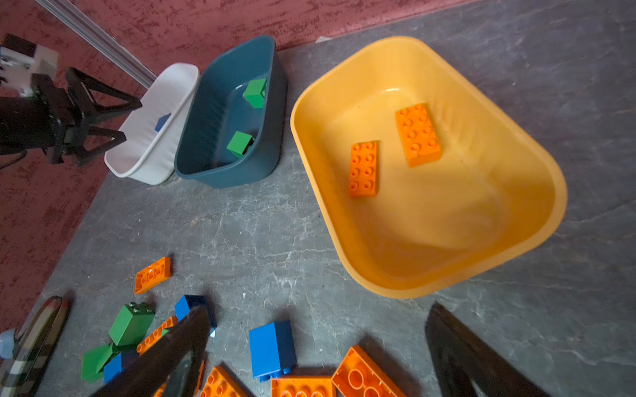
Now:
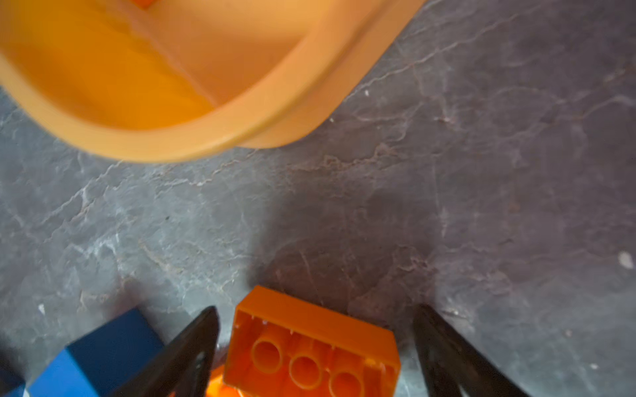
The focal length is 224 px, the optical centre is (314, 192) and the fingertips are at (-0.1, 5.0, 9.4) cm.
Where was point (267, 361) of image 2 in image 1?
[354, 382]
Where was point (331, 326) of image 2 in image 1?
[389, 384]
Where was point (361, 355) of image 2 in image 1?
out of view
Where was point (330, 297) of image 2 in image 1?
[391, 371]
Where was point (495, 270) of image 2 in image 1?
out of view
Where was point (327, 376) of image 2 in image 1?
out of view
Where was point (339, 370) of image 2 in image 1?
out of view
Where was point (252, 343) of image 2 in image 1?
[351, 369]
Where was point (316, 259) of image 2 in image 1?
[389, 348]
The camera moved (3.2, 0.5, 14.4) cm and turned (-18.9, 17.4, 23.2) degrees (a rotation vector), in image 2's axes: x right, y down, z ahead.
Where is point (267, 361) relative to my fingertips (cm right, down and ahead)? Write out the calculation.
In image 1: (354, 382)
Lens distortion: small, but non-square pixels can throw off triangulation
Depth by eye ≈ 8.9 cm
Right of the camera ≈ -1.9 cm
Down from the camera ≈ 6.3 cm
From the fingertips = (right, down, depth) - fingertips = (-1.9, 6.3, 8.9) - (-0.1, 5.0, 9.4) = (-1.8, 1.3, -0.5) cm
Is that point where the fingertips would close? yes
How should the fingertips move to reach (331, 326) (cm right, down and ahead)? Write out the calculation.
In image 1: (389, 384)
Lens distortion: small, but non-square pixels can throw off triangulation
Depth by eye ≈ 9.0 cm
Right of the camera ≈ 0.7 cm
Down from the camera ≈ 5.0 cm
From the fingertips = (right, down, depth) - fingertips = (0.7, 5.0, 9.0) - (-0.1, 5.0, 9.4) = (0.8, 0.0, -0.4) cm
Is that point where the fingertips would close? yes
